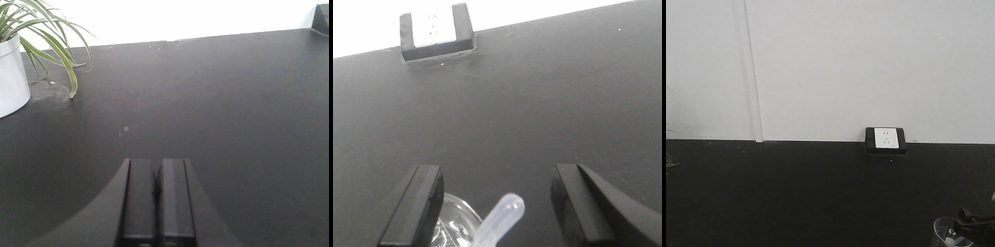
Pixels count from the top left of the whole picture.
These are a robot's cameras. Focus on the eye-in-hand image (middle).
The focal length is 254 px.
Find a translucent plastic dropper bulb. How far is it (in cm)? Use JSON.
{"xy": [503, 213], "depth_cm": 11.8}
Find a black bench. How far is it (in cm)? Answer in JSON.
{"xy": [539, 92], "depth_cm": 38.0}
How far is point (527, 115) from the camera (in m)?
0.345
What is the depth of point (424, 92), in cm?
42.9
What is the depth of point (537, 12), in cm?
57.7
